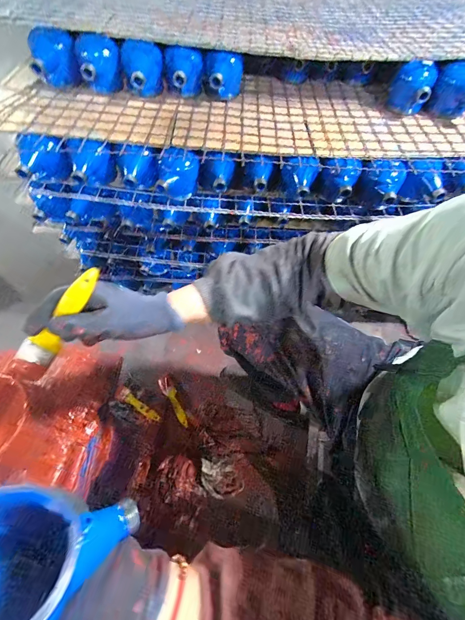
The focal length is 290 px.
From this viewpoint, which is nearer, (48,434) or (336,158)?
(48,434)

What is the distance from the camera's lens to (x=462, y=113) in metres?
0.646

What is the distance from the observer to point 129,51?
58.1 cm

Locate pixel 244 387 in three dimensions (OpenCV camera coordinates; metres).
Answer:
(0.034, 0.224, 0.846)

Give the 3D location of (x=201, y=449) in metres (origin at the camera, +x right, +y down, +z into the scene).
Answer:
(-0.079, 0.359, 0.757)

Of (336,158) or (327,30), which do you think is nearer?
(336,158)

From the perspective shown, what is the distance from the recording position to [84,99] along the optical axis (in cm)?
60.0

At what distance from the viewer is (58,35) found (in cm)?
54.7

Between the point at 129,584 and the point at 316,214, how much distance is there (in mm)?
636

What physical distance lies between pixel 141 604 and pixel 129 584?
0.049 feet

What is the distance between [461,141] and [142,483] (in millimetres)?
1028

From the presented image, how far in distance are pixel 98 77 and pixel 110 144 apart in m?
0.160

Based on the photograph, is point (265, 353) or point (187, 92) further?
point (187, 92)

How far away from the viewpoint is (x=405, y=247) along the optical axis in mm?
270

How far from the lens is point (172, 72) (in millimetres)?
606

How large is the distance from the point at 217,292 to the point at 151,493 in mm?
564

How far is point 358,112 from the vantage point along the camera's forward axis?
67.4 cm

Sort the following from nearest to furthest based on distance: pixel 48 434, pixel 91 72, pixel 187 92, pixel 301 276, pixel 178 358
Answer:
pixel 301 276 < pixel 48 434 < pixel 91 72 < pixel 187 92 < pixel 178 358

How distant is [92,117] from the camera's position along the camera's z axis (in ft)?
1.870

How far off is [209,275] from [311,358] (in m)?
0.254

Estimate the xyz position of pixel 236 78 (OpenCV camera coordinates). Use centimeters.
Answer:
(0.9, -50.8, 63.5)

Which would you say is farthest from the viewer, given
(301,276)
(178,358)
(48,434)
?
(178,358)

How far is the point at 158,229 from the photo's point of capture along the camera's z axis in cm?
70.9
